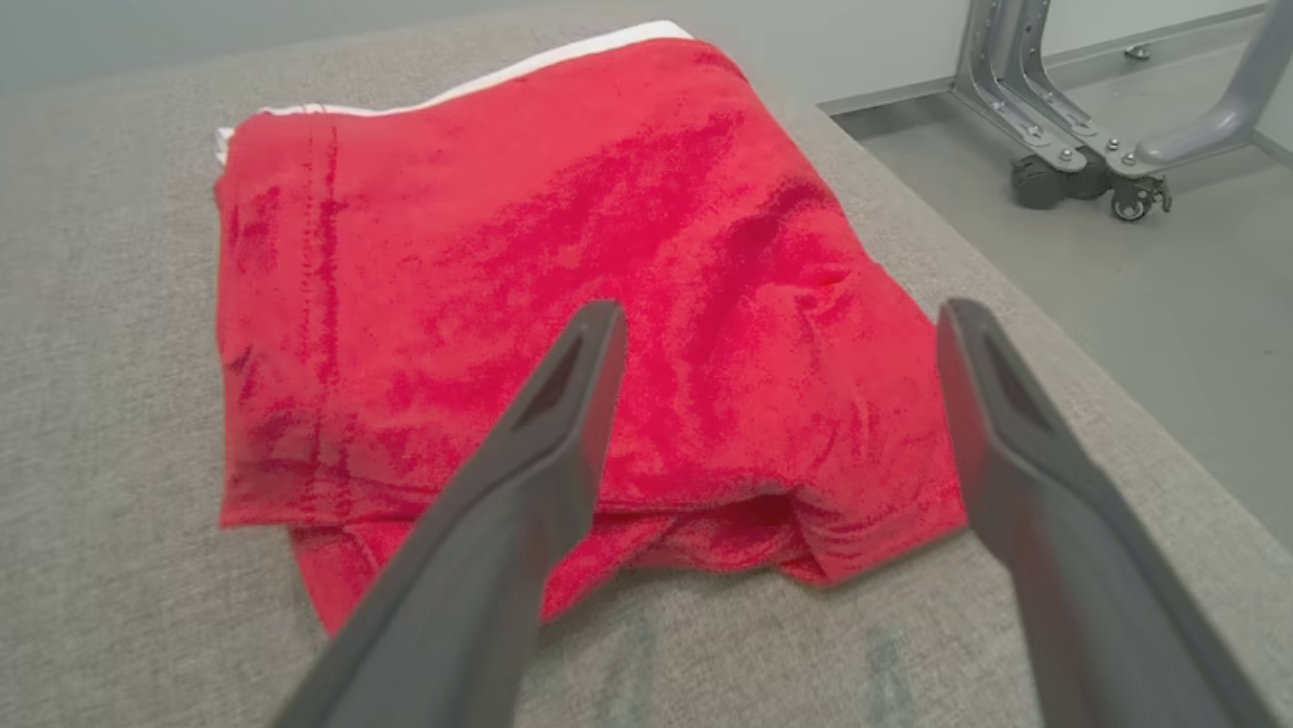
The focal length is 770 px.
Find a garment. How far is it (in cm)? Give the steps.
Position in the image: (432, 224)
Edge pixels: (222, 365), (898, 287)
Span in pixels = √((898 - 222)² + (365 - 287)²) = 680 px
Actual span ≈ 14.7 cm
Depth = focal length · actual span / span in pixels = 770 · 14.7 / 680 = 16.6 cm
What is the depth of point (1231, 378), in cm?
71.3
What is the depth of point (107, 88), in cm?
29.3
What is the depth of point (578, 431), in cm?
8.2
